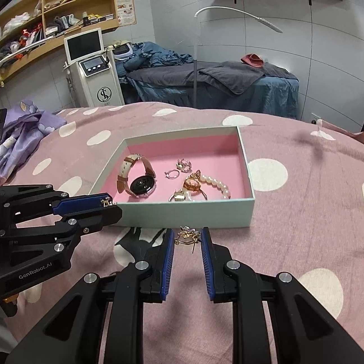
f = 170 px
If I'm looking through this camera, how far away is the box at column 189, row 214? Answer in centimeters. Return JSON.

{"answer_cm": 17.3}

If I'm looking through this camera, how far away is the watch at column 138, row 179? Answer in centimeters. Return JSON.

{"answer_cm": 26.3}

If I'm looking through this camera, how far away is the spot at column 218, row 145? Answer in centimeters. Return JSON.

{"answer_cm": 27.7}

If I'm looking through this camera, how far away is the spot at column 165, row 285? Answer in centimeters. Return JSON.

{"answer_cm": 6.9}

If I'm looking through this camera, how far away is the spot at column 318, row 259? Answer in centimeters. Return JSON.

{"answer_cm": 12.1}

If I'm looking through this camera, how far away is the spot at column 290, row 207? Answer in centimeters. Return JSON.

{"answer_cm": 17.9}

